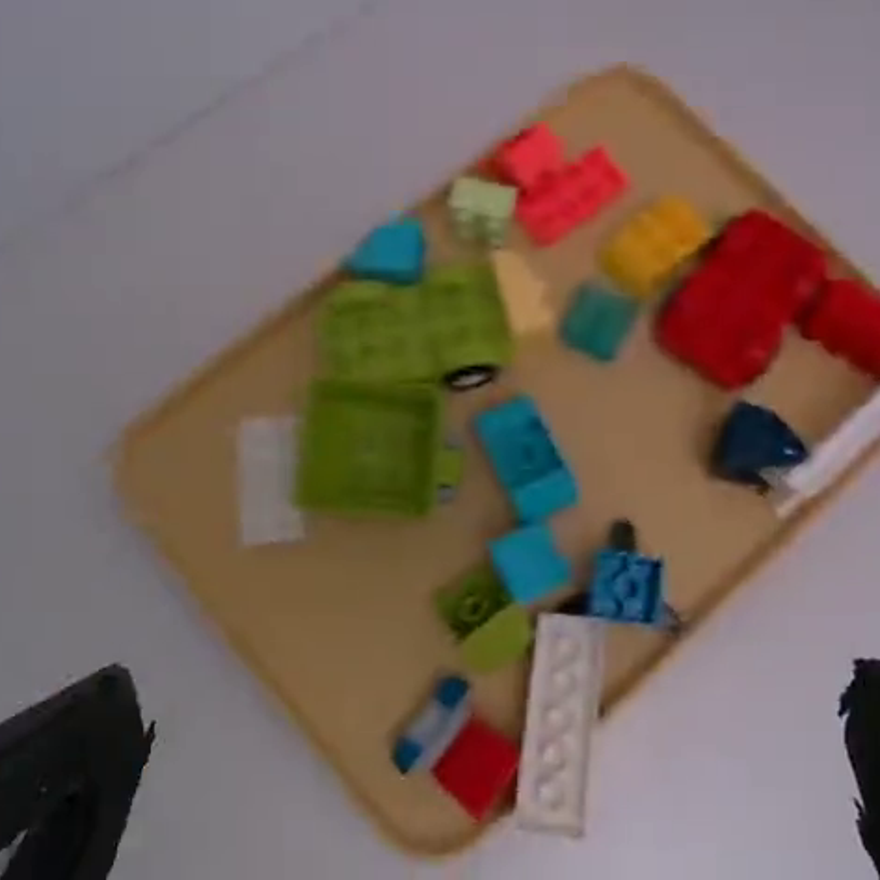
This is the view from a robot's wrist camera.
Laying a cloth over one half of the frame, right or left, which half leaves the yellow block at pixel (655, 244) covered?

Right.

Of the two upright gridlines in a rule-of-thirds overlay, which one, right or left, is more distant from the yellow block at pixel (655, 244)?

Left.

